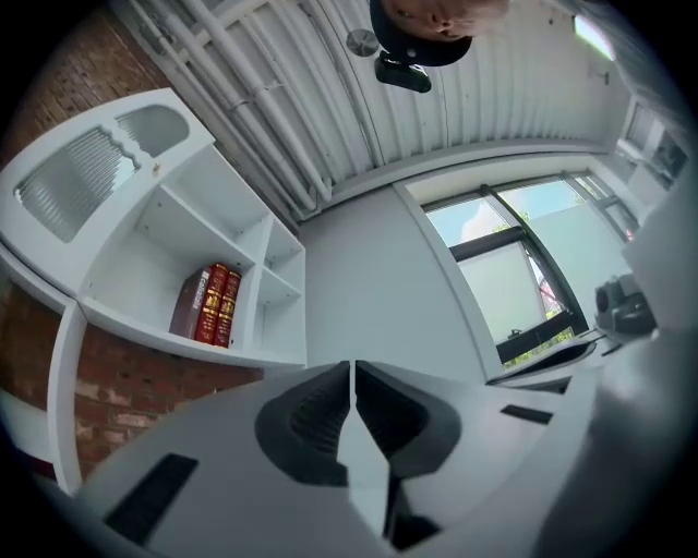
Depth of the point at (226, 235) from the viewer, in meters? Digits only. 0.662
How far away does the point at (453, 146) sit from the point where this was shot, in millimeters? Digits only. 1250
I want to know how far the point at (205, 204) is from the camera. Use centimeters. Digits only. 55.8
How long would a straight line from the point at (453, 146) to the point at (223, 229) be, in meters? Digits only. 2.105
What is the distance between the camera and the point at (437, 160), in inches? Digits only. 47.9
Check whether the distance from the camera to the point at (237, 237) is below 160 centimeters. Yes.
